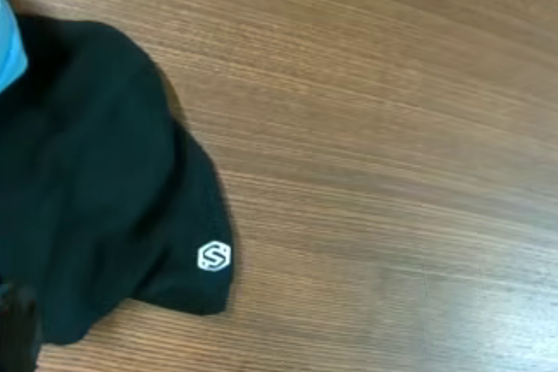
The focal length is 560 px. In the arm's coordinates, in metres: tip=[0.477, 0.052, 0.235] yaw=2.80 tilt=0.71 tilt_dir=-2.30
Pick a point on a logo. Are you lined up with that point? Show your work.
Logo: at (214, 255)
Going straight down, the gripper lands at: (180, 249)
Offset right in the image: about 0.018 m
Offset up in the image: about -0.004 m
Image right, in the arm's axes = (cos(yaw), sin(yaw)) = (cos(2.80), sin(2.80)) = (-0.942, 0.335)
Image up, in the arm's axes = (-sin(yaw), cos(yaw)) = (-0.335, -0.942)
Move = offset right * image right + offset up * image up = 0.018 * (-0.942, 0.335) + (-0.004) * (-0.335, -0.942) = (-0.016, 0.010) m
New position = tip + move = (0.477, 0.052) + (-0.016, 0.010) = (0.461, 0.062) m
Distance to move = sqrt((-0.016)^2 + 0.010^2) = 0.019 m
Lined up (within 0.02 m)? 0.019 < 0.02, so yes
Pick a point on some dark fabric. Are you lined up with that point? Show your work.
Dark fabric: at (80, 181)
Going straight down, the gripper lands at: (180, 249)
Offset right in the image: about -0.053 m
Offset up in the image: about 0.034 m
Image right, in the arm's axes = (cos(yaw), sin(yaw)) = (cos(2.80), sin(2.80)) = (-0.942, 0.335)
Image up, in the arm's axes = (-sin(yaw), cos(yaw)) = (-0.335, -0.942)
Move = offset right * image right + offset up * image up = -0.053 * (-0.942, 0.335) + 0.034 * (-0.335, -0.942) = (0.039, -0.050) m
New position = tip + move = (0.477, 0.052) + (0.039, -0.050) = (0.516, 0.002) m
Distance to move = sqrt(0.039^2 + (-0.050)^2) = 0.063 m
Lined up (within 0.02 m)? 0.063 >= 0.02, so no
